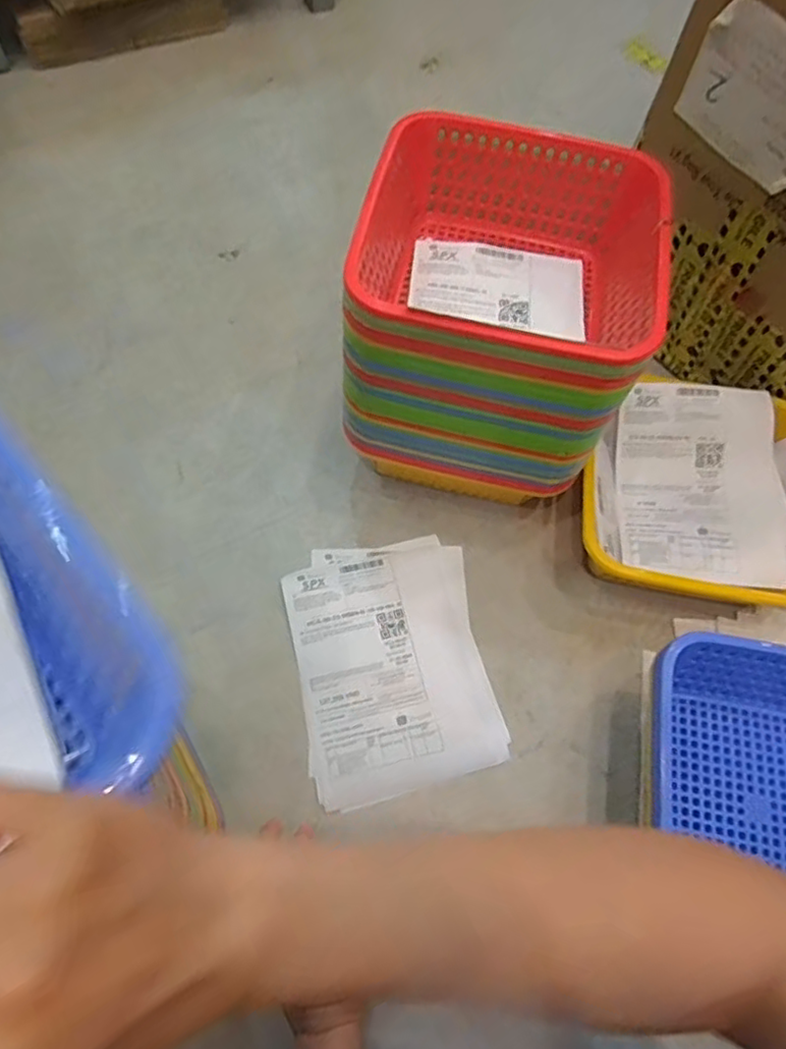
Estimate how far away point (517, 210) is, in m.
0.458
